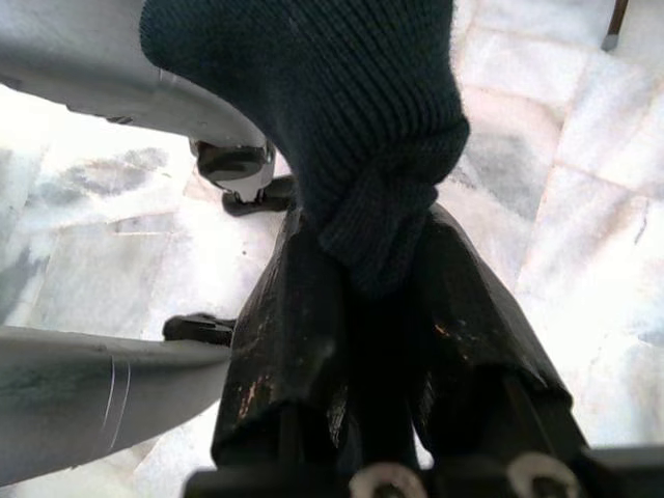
Can you tell me whether the surface at column 62, row 414 or the surface at column 42, row 282 is closer to the camera?
1. the surface at column 42, row 282
2. the surface at column 62, row 414
2
Range to the surface at column 615, row 361?
1. 73 cm
2. 126 cm
3. 382 cm
4. 219 cm
1
I need to know which is nearer the camera, the surface at column 647, row 161 or the surface at column 150, row 430.
1. the surface at column 647, row 161
2. the surface at column 150, row 430
2
how far away is the surface at column 578, row 80 from the camera in this shot
1. 83 cm
2. 175 cm
1
Estimate depth: the surface at column 23, row 319.
1. 329 cm
2. 80 cm
3. 162 cm
4. 39 cm
2
Determine the distance from the surface at column 578, row 80 to the surface at column 150, row 430.
1. 94 cm
2. 22 cm
3. 45 cm
1
